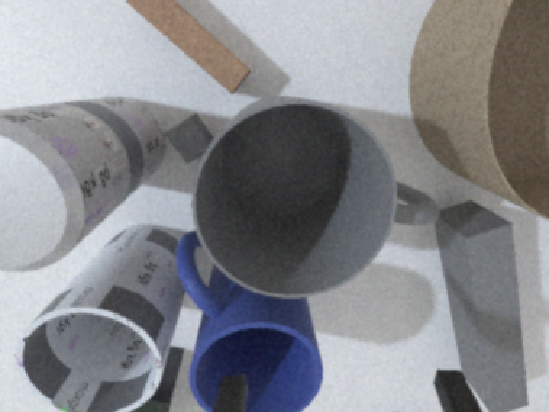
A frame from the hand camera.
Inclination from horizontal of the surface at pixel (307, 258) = 89°
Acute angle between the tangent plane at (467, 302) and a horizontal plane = 90°
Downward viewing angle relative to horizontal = 72°
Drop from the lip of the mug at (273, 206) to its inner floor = 4 inches
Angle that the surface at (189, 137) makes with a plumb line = 90°
